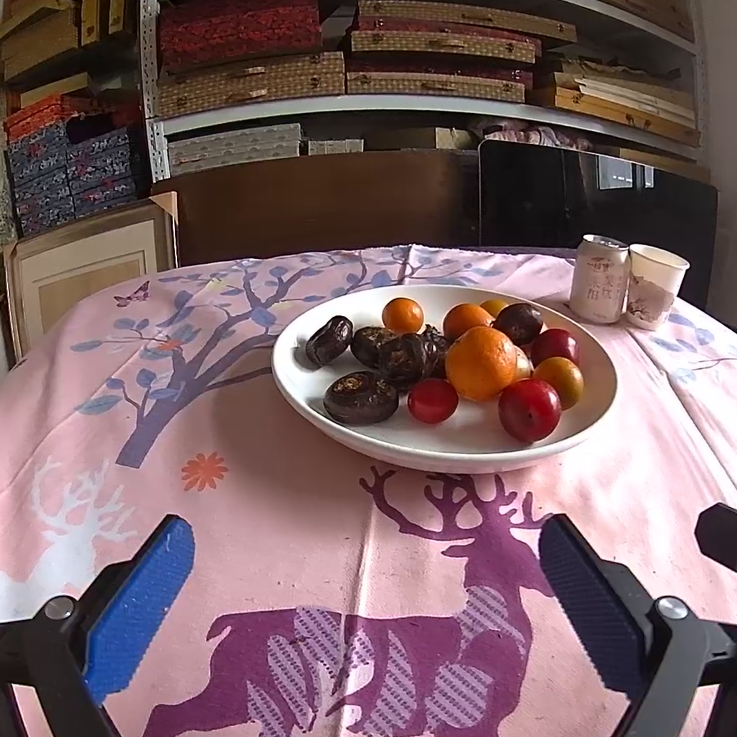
Input: distance camera the yellow round fruit near 561,372
Roughly is fine. Use a full sentence.
Output: The yellow round fruit near 561,372 is at a depth of 26 centimeters.
Input: Quick check: the small red tomato near 434,400 wider than 2 centimeters? Return a boolean.
Output: true
Input: Between the small red tomato near 434,400 and the paper cup, what's closest to the camera? Use a full sentence.
Output: Comparing the small red tomato near 434,400 with the paper cup, the nearer to the camera is the small red tomato.
Input: Quick check: how far is the small red tomato near 434,400 from the paper cup near 656,270? Roughly is fine. Use a full sentence.
Output: The distance separating the small red tomato near 434,400 and the paper cup near 656,270 is roughly 31 centimeters.
